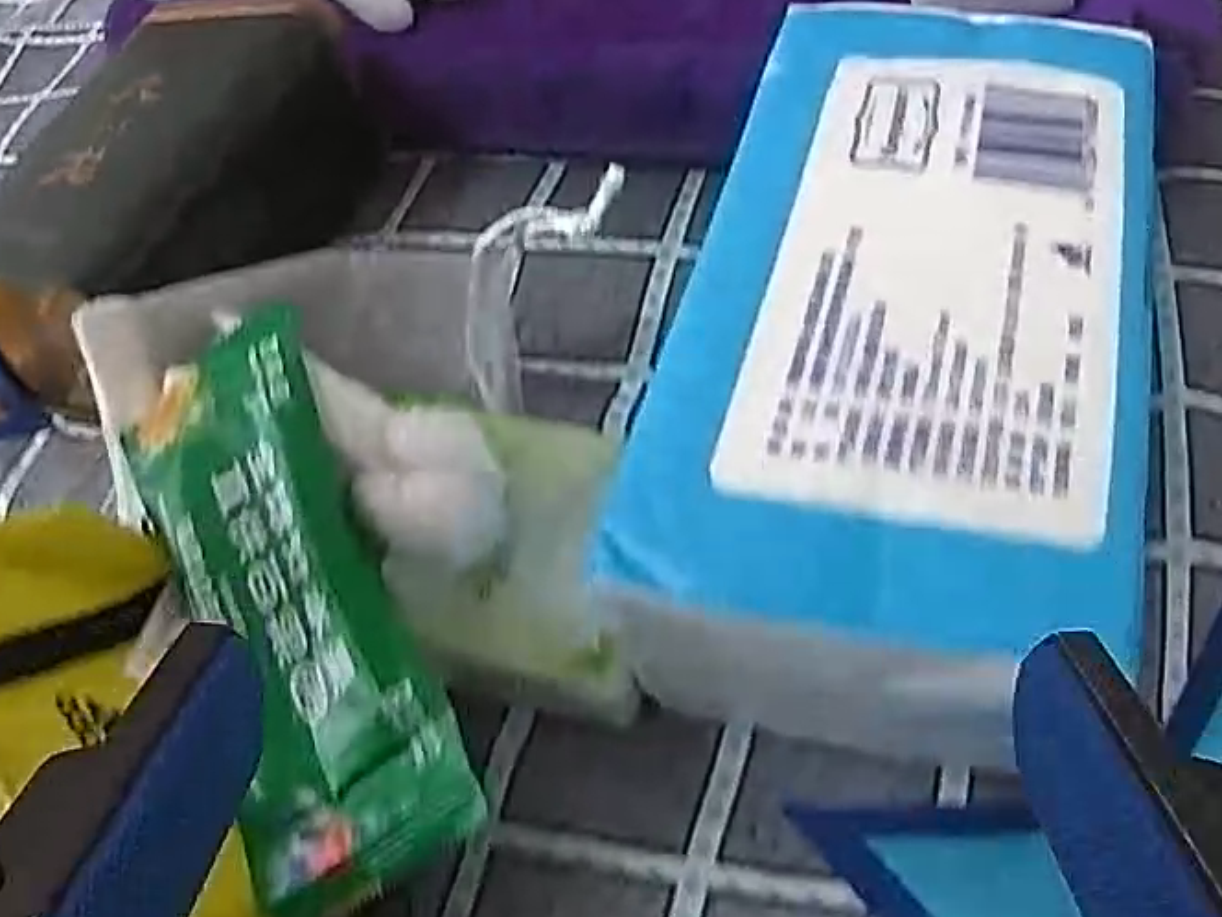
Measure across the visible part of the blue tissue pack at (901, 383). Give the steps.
Actual span ≈ 8.6 cm
Endpoints: (658, 364), (1149, 403)
Span in the image = sqrt((1149 - 658)^2 + (403 - 364)^2) = 493 px
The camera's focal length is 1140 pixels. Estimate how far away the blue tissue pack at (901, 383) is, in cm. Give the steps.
Depth = focal length * actual span / span in the image = 1140 * 8.6 / 493 = 19.9 cm
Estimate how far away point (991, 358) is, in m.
0.188
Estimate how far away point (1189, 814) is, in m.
0.077
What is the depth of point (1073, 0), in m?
0.311
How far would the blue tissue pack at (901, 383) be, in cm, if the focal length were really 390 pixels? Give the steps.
Depth = focal length * actual span / span in the image = 390 * 8.6 / 493 = 6.8 cm
